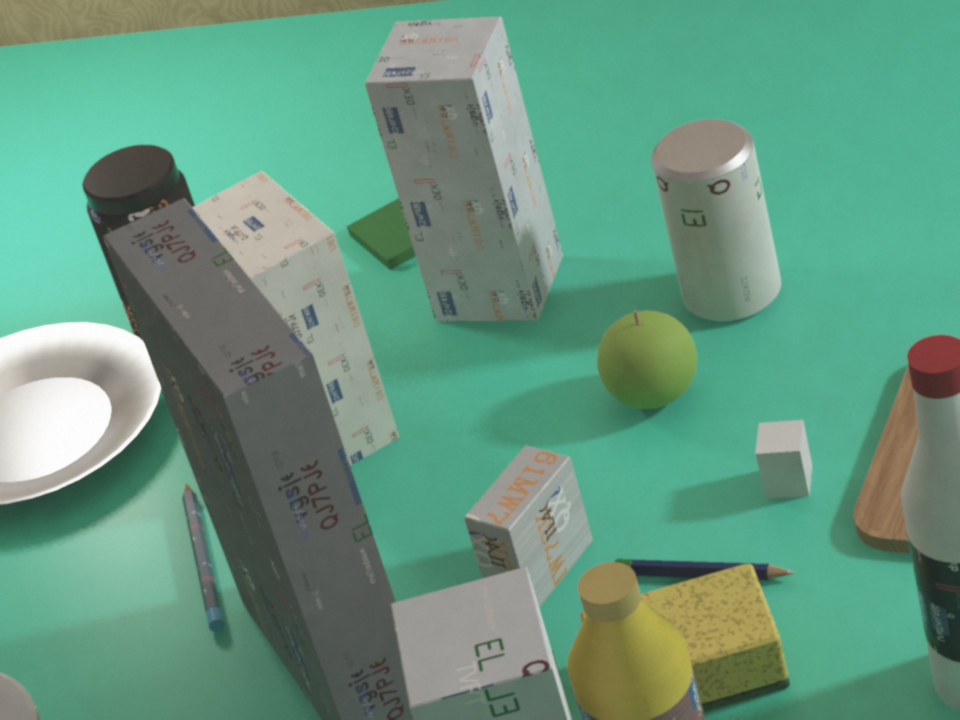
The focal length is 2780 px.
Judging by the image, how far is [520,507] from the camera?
1622 millimetres

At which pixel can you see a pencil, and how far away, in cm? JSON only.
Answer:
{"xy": [697, 568], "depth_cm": 163.8}

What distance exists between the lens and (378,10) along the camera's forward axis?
88.25 inches

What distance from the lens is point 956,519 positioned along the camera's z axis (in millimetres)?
1424

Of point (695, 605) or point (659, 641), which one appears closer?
point (659, 641)

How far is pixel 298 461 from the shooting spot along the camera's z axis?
1.444 m

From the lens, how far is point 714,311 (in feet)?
5.965

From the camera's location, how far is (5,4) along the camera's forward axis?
230.6 centimetres

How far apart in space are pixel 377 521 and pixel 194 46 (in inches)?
25.47

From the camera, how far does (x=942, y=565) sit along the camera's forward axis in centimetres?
144.6

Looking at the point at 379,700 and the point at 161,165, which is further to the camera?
the point at 161,165

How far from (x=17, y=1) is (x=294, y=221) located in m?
0.669

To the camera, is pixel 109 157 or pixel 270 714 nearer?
pixel 270 714

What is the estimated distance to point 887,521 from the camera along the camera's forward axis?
5.384ft

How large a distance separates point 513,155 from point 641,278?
0.131 metres

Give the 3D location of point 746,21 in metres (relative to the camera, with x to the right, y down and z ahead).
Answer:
(0.202, -0.256, 2.106)

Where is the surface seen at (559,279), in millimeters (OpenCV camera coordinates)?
(54, -55, 1905)

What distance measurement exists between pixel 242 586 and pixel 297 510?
0.232 metres
